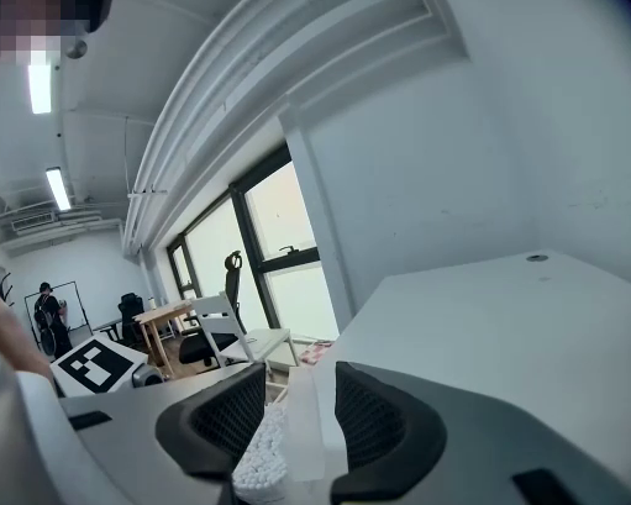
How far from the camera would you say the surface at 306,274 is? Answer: 1.53 metres
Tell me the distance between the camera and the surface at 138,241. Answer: 2.46 metres
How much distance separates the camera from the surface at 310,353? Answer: 1.43 metres
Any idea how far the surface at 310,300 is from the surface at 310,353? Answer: 0.46 metres
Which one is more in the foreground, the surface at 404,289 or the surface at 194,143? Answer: The surface at 404,289
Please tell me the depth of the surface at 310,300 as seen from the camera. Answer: 1.56 metres
